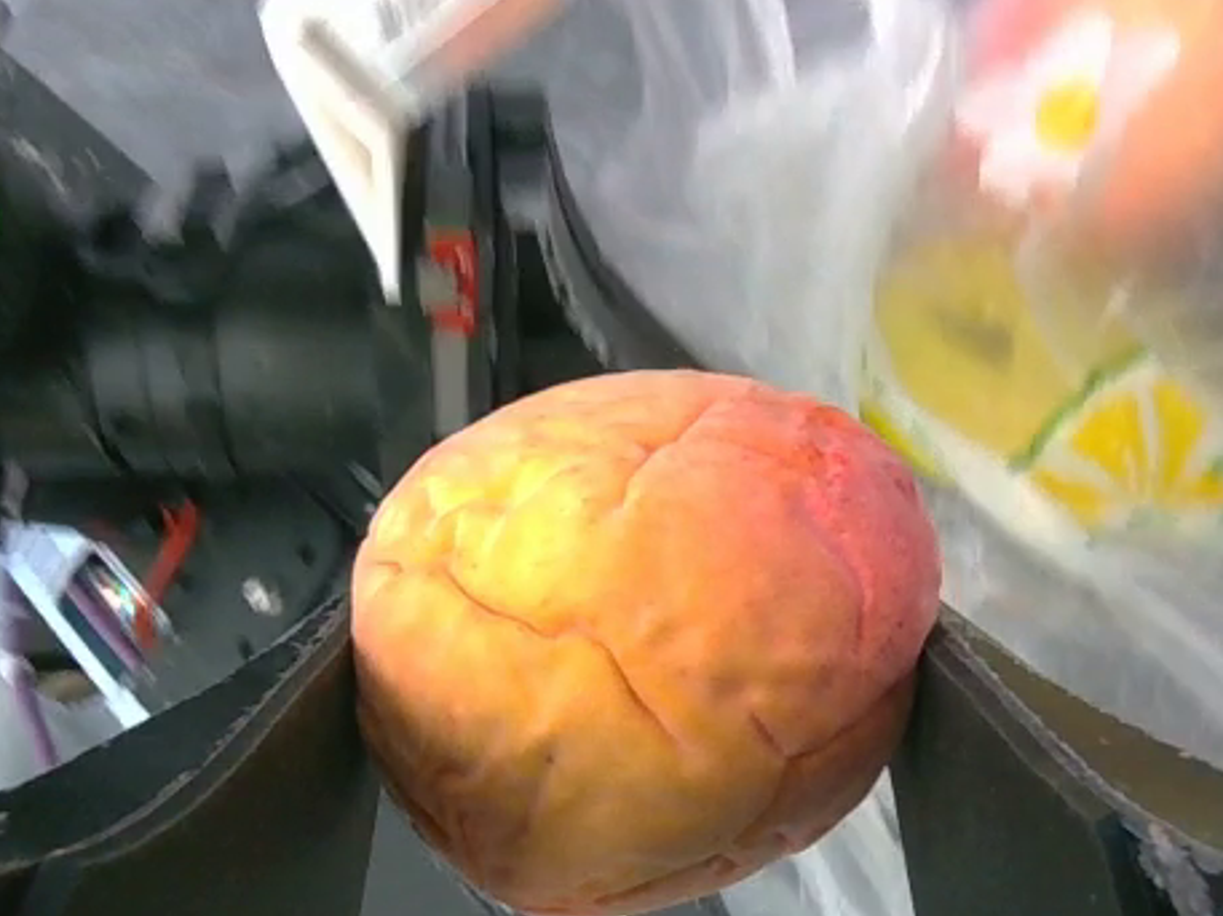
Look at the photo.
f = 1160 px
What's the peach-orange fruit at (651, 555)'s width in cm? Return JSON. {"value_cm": 5.8}
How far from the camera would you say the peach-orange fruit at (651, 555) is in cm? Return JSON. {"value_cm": 11.2}
